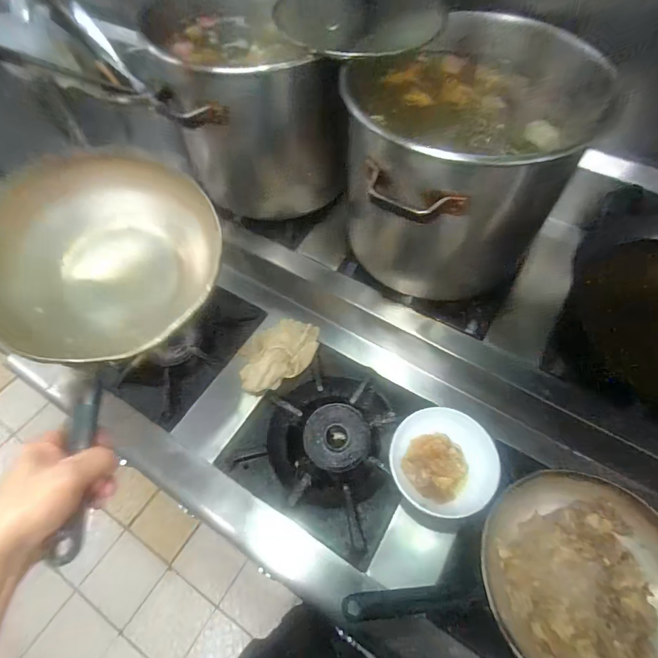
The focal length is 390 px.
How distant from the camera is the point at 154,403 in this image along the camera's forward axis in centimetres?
72.2

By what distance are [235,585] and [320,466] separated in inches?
33.12

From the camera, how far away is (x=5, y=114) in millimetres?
1354

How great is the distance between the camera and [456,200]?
48.7 centimetres

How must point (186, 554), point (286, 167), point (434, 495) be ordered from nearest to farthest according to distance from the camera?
point (434, 495) → point (286, 167) → point (186, 554)

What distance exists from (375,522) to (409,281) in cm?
41.3

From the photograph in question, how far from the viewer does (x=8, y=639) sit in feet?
3.69

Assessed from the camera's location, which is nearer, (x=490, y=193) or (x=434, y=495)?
(x=490, y=193)

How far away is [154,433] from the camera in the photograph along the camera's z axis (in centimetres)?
69.8

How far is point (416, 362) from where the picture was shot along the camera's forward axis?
2.490 ft

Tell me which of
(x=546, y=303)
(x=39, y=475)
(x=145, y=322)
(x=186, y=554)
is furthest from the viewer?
(x=186, y=554)

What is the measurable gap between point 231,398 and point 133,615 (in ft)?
3.26

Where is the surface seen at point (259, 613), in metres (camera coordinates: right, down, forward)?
(-0.219, 0.896, 1.208)

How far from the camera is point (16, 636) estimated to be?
3.723 feet

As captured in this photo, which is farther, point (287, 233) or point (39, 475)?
point (287, 233)

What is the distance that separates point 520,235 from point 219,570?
1.33 metres

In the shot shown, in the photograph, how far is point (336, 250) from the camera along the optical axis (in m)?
0.76

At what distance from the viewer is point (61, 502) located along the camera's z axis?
0.33 m

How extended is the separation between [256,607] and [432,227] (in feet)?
4.15

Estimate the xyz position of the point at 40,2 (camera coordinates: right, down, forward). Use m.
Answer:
(-0.791, -0.895, 1.077)

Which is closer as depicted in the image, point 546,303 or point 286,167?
point 286,167

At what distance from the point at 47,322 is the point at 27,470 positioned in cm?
22.6

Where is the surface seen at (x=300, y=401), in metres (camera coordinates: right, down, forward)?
(-0.053, 0.137, 0.719)
